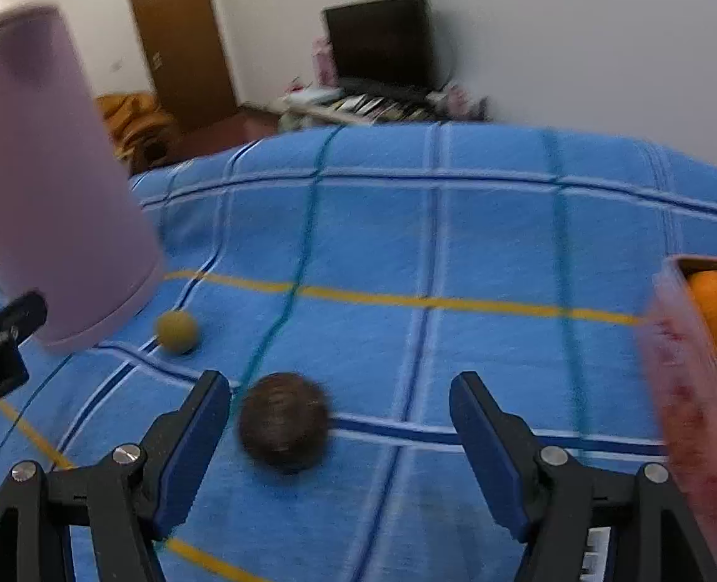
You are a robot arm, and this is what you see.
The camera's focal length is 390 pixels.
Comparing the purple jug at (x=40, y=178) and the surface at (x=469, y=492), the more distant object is the purple jug at (x=40, y=178).
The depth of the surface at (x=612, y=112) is ninety-six centimetres.
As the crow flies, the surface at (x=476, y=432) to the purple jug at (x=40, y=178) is twenty-five centimetres.
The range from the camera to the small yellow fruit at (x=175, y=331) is twenty centimetres.
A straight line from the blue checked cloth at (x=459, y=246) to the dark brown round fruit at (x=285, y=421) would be fourteen centimetres long.
